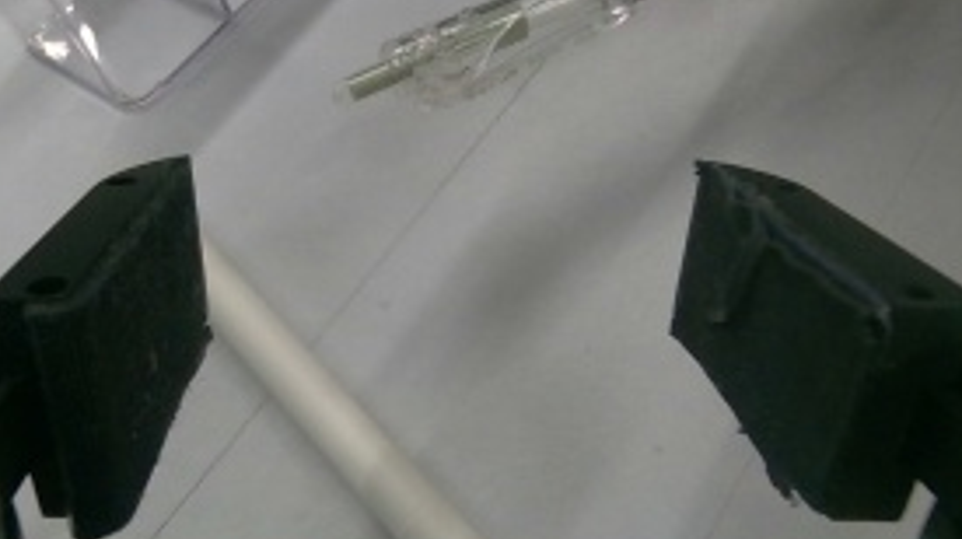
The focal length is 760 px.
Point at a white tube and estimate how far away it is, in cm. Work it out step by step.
Pixel: (351, 449)
Endpoints: (334, 464), (379, 424)
Apparent span = sqrt((379 - 334)**2 + (464 - 424)**2) = 60 px
Physical span ~ 1.2 cm
Depth = focal length * physical span / apparent span = 760 * 1.2 / 60 = 15.2 cm
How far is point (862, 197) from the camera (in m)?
0.18
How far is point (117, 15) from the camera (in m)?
0.24
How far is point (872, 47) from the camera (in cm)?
19.7
